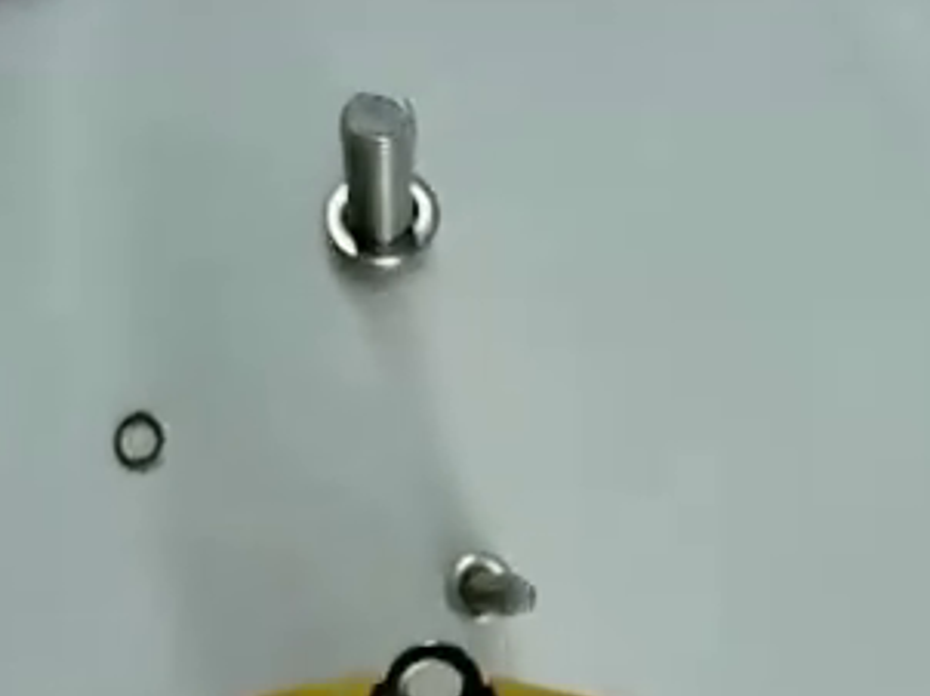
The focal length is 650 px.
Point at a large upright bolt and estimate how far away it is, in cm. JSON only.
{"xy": [383, 183], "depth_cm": 16.9}
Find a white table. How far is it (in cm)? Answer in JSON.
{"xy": [780, 201], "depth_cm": 22.9}
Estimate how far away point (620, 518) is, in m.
0.20
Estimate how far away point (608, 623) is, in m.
0.19
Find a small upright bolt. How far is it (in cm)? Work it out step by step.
Pixel: (488, 586)
Endpoints: (451, 586), (534, 586)
Size in pixels = 534 - 451 = 83 px
Physical size ≈ 2.5 cm
Distance from the camera = focal length · physical size / size in pixels = 650 · 2.5 / 83 = 19.6 cm
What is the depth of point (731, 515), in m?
0.20
